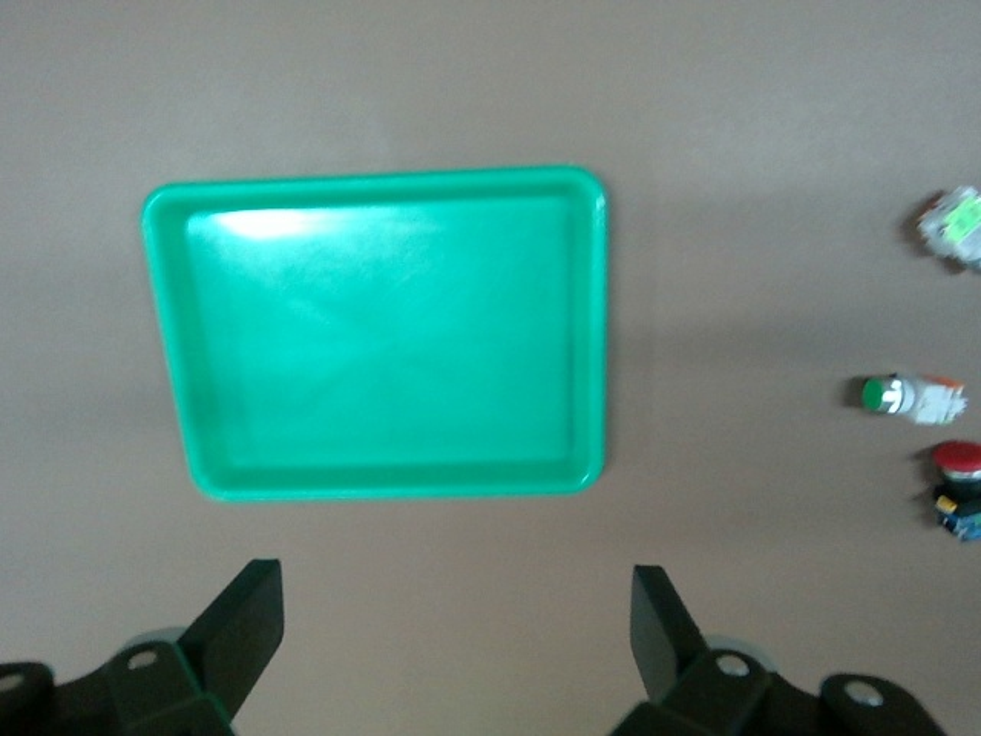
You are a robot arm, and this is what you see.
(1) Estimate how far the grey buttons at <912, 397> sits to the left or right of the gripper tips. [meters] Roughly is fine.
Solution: 0.33 meters right
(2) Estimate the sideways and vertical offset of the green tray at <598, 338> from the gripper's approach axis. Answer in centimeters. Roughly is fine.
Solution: 9 centimeters right; 6 centimeters up
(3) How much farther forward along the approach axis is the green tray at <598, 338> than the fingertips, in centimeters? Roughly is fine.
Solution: 29 centimeters
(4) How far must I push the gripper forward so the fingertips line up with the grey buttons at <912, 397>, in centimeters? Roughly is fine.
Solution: 29 centimeters
